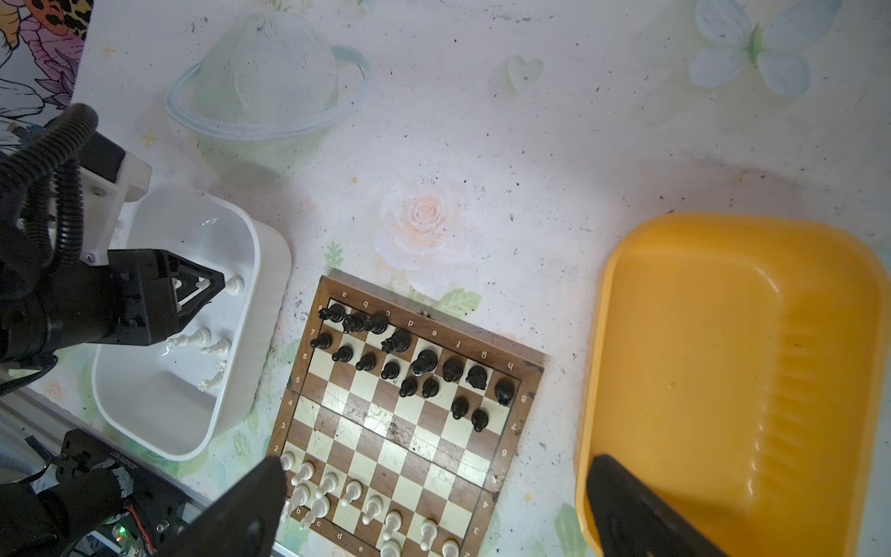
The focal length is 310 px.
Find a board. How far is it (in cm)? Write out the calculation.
Location: (391, 442)
Opposite edges: (284, 392), (508, 466)
Size in pixels = √((508 - 284)² + (466 - 392)²) = 236 px
Actual size ≈ 24.0 cm
Depth = focal length · actual size / size in pixels = 310 · 24.0 / 236 = 31.5 cm
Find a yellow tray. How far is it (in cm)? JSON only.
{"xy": [731, 391], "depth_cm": 26.1}
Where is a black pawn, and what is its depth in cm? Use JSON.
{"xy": [481, 418], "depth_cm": 28.3}
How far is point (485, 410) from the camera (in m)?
0.292
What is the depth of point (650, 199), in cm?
27.8
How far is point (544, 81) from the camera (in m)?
0.299
